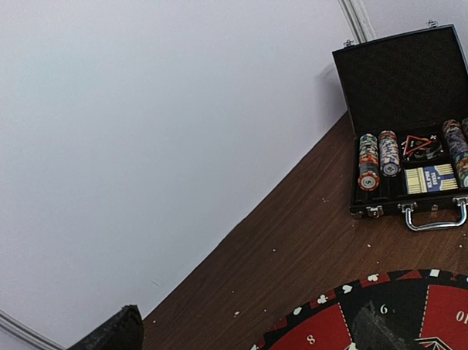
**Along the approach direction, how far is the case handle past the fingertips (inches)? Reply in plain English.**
Close to 8.3 in.

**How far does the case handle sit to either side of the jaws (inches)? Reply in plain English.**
Around 12.9 in to the right.

